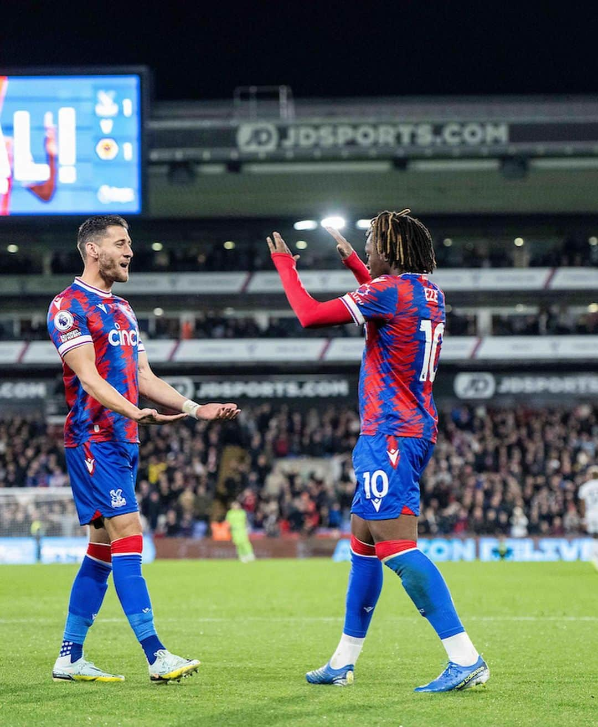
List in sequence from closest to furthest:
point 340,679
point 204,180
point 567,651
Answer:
point 340,679 → point 567,651 → point 204,180

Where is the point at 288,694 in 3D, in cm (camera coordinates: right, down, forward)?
(-5, 158, 527)

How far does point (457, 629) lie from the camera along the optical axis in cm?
524

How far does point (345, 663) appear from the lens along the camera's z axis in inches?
219

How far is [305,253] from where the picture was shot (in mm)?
38719

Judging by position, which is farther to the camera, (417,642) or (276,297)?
(276,297)

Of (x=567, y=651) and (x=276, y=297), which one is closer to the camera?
(x=567, y=651)

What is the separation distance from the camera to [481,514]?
2814 centimetres

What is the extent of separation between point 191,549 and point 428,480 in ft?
25.8

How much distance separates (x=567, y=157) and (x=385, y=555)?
27.5m

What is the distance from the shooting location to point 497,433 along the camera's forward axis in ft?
112

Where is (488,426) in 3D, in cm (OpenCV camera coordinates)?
(585, 195, 3397)

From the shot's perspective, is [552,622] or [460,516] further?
[460,516]

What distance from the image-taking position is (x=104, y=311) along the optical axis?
5855 millimetres

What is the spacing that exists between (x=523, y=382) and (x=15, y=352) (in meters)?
16.1

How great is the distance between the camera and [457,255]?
3734 cm

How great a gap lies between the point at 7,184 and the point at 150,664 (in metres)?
25.1

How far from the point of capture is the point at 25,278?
1458 inches

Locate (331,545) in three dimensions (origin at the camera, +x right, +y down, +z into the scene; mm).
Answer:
(790, 4432, 26875)

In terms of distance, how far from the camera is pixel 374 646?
771cm

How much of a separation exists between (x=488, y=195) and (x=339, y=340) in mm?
6786

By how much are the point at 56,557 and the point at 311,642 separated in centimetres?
1824

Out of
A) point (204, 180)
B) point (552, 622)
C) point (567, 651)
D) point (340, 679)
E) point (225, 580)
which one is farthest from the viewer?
point (204, 180)
